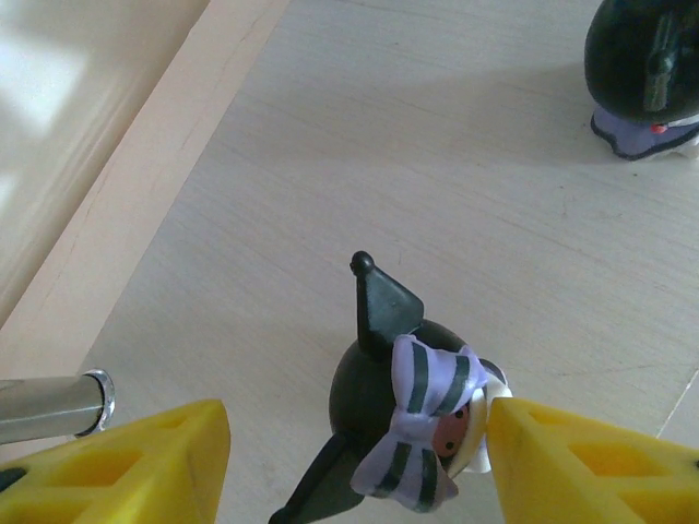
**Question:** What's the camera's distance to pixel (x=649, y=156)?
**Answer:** 116 mm

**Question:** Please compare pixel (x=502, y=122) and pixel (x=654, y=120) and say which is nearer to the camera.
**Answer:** Pixel (x=654, y=120)

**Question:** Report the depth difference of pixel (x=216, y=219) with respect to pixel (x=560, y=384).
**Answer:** 71 mm

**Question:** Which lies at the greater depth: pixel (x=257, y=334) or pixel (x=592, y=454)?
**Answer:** Pixel (x=257, y=334)

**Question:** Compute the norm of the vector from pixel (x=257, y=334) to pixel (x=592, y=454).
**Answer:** 120 mm

